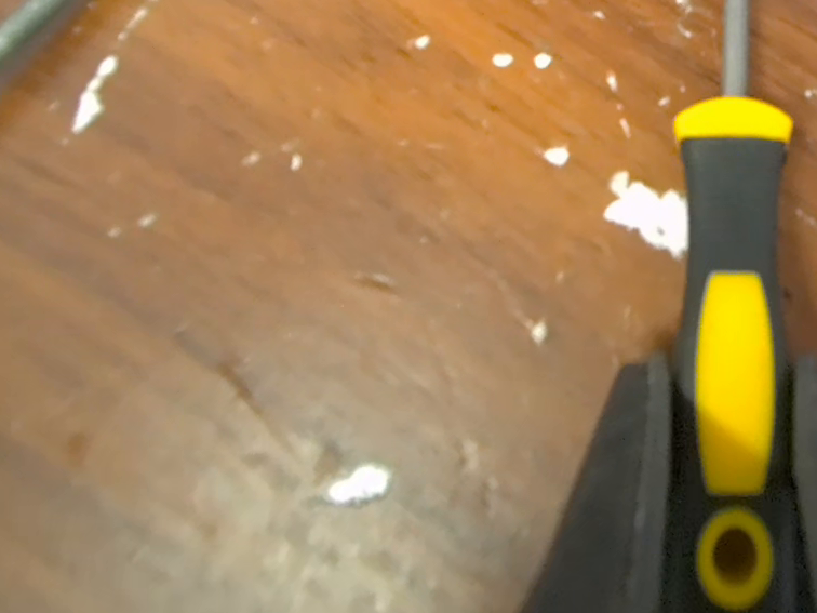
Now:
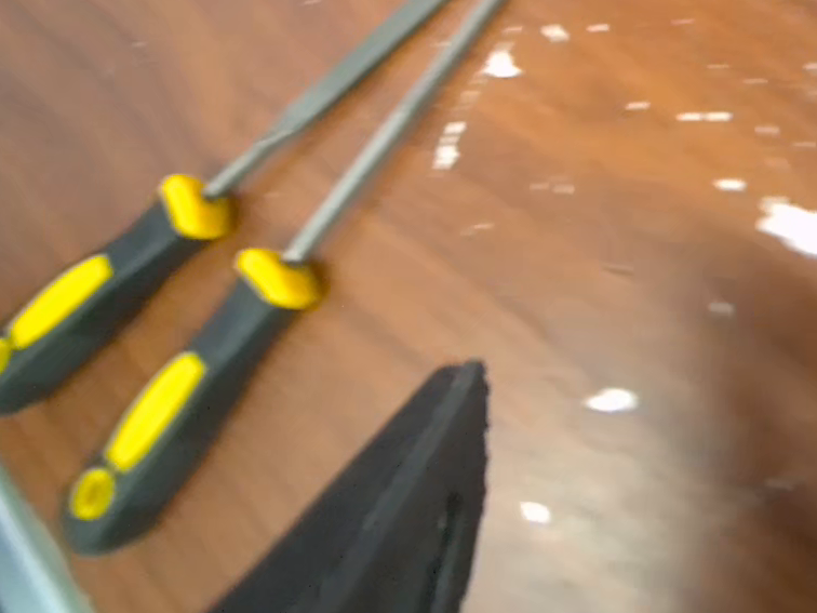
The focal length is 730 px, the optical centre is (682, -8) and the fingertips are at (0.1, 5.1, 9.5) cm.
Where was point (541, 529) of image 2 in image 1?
out of view
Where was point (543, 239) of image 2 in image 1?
[252, 239]
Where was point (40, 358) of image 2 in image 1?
out of view
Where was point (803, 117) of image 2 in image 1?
[662, 65]
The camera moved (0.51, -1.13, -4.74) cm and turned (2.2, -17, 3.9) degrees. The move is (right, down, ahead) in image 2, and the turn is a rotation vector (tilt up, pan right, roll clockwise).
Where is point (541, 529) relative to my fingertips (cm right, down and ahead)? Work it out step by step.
In image 1: out of view, so can't triangulate
Depth ≈ 13.9 cm
Right of the camera ≈ -2.7 cm
Down from the camera ≈ 9.6 cm
Offset = (right, down, depth) - fingertips = (-2.7, 9.6, 13.9) - (0.1, 5.1, 9.5) = (-2.8, 4.5, 4.4) cm
Between the fingers? no
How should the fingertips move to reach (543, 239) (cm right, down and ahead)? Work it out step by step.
In image 1: (252, 239)
Lens distortion: small
With the camera's turn undone = (252, 239) rotated by (-2.2, 17, -3.9) degrees = (519, 260)
Parallax in x = 519 - 543 = -24 px
Pixels from centre = 519 - 682 = -163 px
Depth = (focal length × move right - pixels from centre × move ahead) / parallax = (730 × 0.51 - (-163) × (-4.74)) / (-24) = (372.3 - 772.62) / (-24) = -400.32 / (-24) = 16.7 cm
Right of the camera ≈ -3.2 cm
Down from the camera ≈ 5.3 cm
Offset = (right, down, depth) - fingertips = (-3.2, 5.3, 16.7) - (0.1, 5.1, 9.5) = (-3.3, 0.2, 7.2) cm
Between the fingers? no
